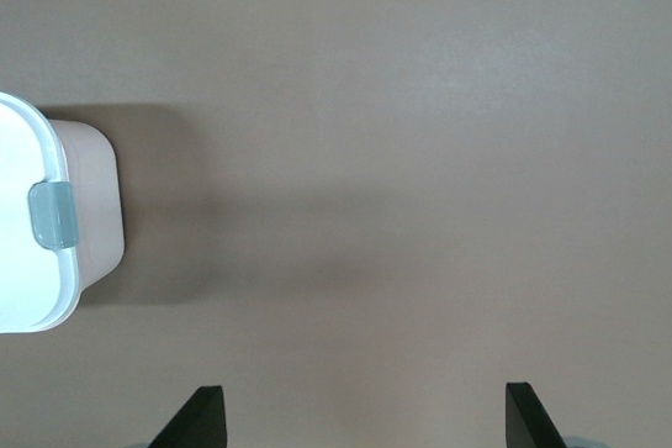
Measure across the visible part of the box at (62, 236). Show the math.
Real size ≈ 20.9 cm
Edge pixels: (62, 121), (62, 321)
Size in pixels = 321 - 121 = 200 px
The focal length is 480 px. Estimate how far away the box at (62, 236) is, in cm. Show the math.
Distance = focal length · real size / size in pixels = 480 · 20.9 / 200 = 50.2 cm
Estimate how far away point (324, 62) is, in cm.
57.0
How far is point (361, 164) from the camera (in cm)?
59.3
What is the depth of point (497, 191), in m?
0.596
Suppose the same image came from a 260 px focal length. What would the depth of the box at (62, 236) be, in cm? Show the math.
Distance = focal length · real size / size in pixels = 260 · 20.9 / 200 = 27.2 cm
